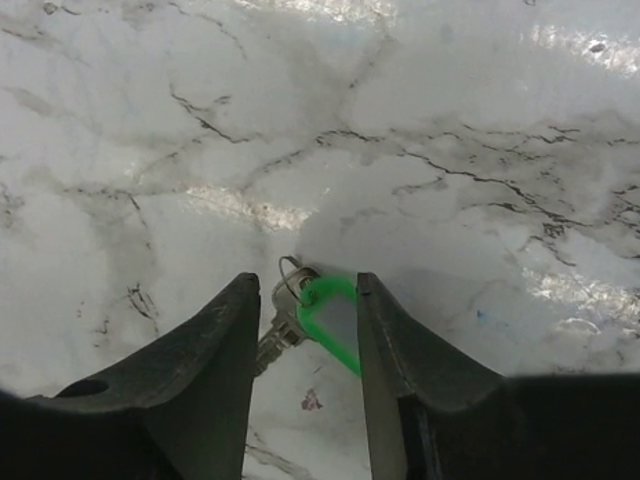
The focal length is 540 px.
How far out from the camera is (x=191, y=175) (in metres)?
0.175

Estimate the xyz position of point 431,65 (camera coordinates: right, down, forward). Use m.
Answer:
(0.031, -0.048, 0.147)

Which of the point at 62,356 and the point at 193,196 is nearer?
the point at 193,196

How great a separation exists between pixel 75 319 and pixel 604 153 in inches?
7.29

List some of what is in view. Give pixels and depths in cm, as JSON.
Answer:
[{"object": "pale green key", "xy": [327, 313], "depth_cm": 17.3}]

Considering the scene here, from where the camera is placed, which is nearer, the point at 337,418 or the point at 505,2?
the point at 505,2

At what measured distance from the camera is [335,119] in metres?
0.158

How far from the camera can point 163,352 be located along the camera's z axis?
9.3cm

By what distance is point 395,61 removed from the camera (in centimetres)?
15.0

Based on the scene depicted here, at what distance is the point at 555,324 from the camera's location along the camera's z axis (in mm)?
158

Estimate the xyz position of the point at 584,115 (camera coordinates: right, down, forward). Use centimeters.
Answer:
(7.0, -3.3, 14.1)

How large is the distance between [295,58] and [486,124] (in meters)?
0.058

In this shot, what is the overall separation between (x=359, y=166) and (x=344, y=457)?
0.328 ft

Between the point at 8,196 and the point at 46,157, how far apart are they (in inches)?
0.91

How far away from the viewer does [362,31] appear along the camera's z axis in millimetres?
150

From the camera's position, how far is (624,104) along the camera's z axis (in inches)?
5.42

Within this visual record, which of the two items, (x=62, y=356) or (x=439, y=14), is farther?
(x=62, y=356)

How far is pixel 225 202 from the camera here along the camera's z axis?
174 millimetres
